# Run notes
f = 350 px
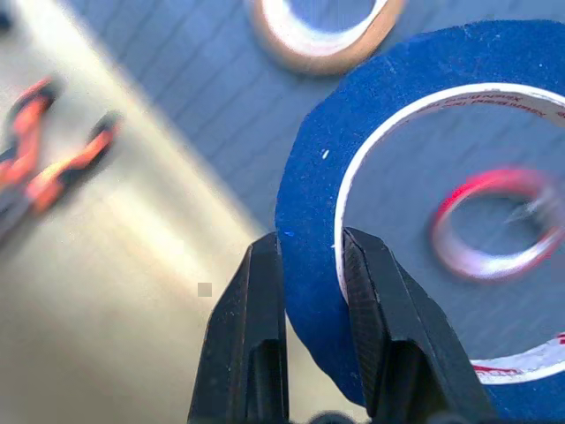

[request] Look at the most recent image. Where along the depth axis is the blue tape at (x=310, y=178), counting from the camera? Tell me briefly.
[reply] 3.7 inches, roughly.
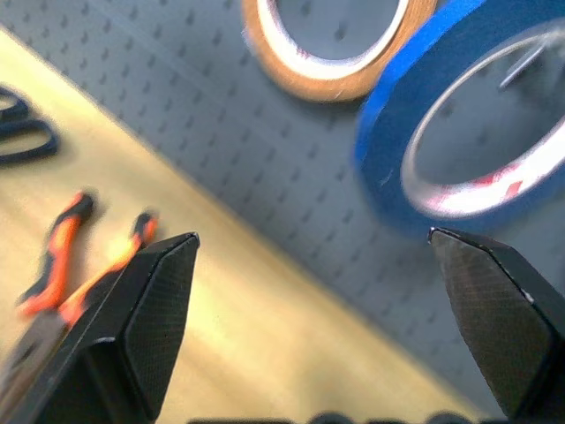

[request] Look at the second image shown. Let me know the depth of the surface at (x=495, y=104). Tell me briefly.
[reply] 6.6 inches, roughly.
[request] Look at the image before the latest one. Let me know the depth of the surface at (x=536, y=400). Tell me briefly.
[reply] 3.5 inches or so.
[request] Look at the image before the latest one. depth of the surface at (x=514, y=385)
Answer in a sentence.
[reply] It's about 3.5 inches away.
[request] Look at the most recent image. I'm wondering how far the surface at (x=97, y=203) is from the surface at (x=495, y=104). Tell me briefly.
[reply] Roughly 10.5 inches in a straight line.
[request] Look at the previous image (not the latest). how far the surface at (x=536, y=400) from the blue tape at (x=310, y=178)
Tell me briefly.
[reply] ~3.2 inches
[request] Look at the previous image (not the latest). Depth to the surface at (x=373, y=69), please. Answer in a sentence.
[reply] The depth is 3.9 inches.
